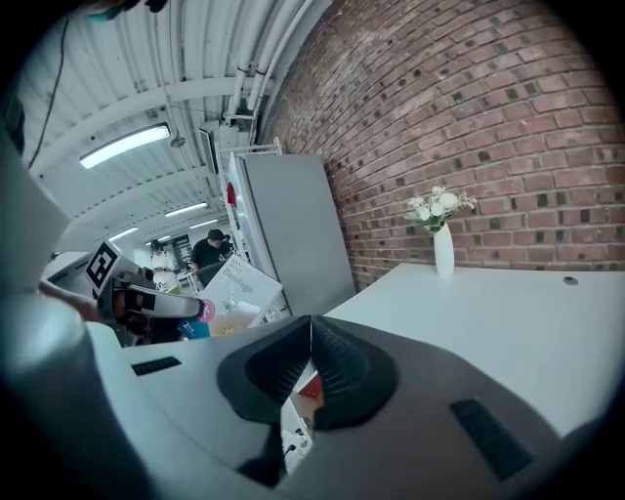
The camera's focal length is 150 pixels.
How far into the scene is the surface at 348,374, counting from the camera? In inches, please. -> Estimated at 2.6 inches.
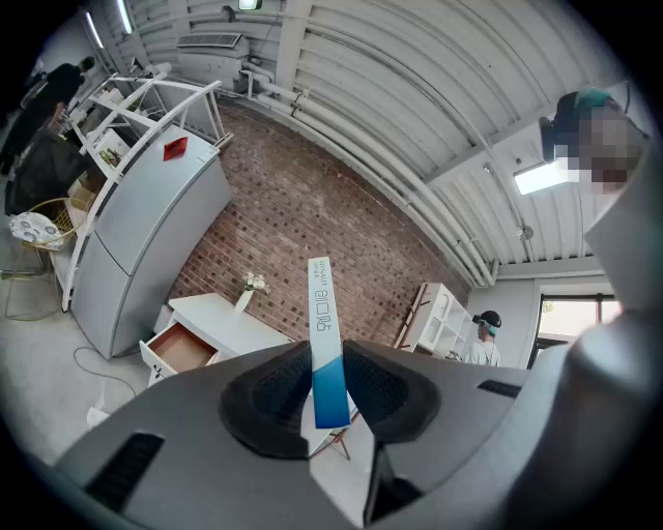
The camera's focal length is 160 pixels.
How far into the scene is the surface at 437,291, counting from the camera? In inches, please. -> Estimated at 55.9 inches.
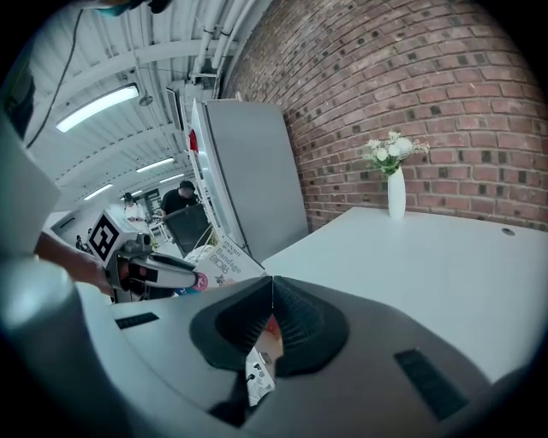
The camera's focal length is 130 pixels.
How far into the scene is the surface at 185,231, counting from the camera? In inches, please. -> Estimated at 54.2 inches.
